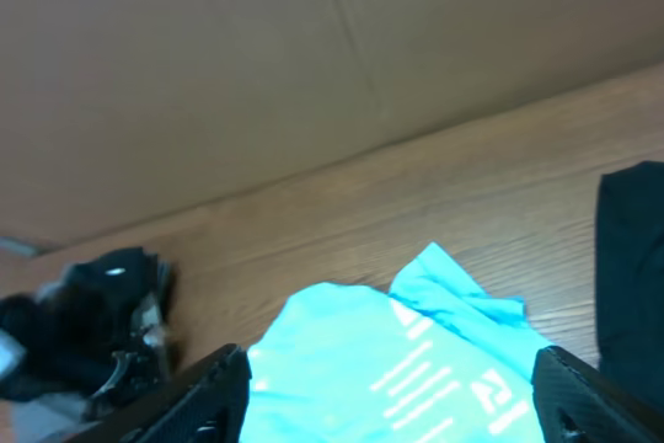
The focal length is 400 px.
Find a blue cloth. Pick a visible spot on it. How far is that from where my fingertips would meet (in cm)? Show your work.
Where the fingertips would meet: pixel (388, 366), depth ≈ 9.5 cm
Blue cloth: pixel (400, 367), depth ≈ 56.3 cm
Ahead = object depth − fingertip depth = 56.3 − 9.5 = 46.8 cm
Right of the fingertips ≈ 1.5 cm
Down from the fingertips ≈ 17.3 cm
Straight-line distance = √(ahead² + right² + down²) = √(46.8² + 1.5² + 17.3²) = 49.9 cm
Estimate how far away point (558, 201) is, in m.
0.616
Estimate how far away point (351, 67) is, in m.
0.597
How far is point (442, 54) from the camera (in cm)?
61.0
